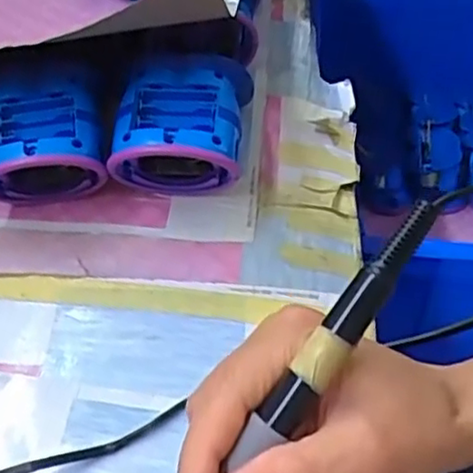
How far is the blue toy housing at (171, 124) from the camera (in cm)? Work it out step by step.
Edges: (114, 125), (242, 125)
Actual span ≈ 8.4 cm
Apparent span = 242 − 114 = 128 px
Focal length ≈ 650 px
Distance from the camera = focal length × actual span / apparent span = 650 × 8.4 / 128 = 42.7 cm
